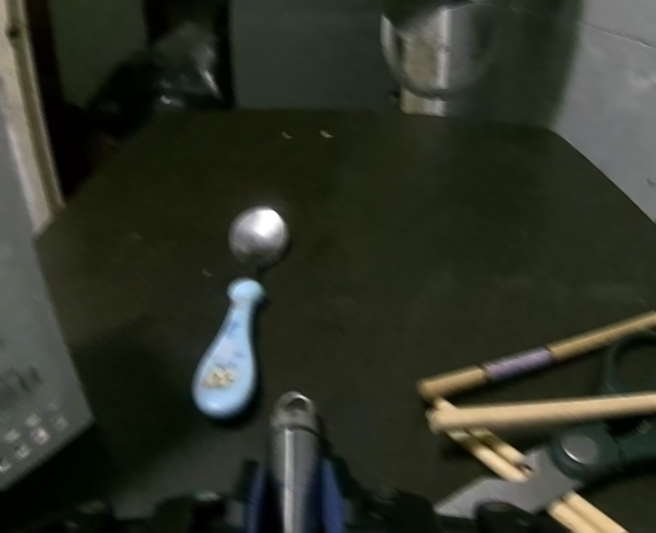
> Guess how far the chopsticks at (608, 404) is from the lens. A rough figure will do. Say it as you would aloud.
Eighteen centimetres.
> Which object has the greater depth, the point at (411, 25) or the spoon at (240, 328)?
The point at (411, 25).
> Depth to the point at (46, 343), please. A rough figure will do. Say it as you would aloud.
Fifteen centimetres.
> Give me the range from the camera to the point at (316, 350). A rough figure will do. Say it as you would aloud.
Twenty-three centimetres.
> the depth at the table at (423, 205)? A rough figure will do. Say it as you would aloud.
Thirty-six centimetres.
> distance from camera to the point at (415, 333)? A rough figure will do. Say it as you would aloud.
Twenty-four centimetres.
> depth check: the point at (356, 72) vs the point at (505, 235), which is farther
The point at (356, 72).
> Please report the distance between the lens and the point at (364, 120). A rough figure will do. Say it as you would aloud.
Fifty-three centimetres.
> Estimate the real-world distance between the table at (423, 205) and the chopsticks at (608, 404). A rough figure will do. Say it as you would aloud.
Twenty-one centimetres.
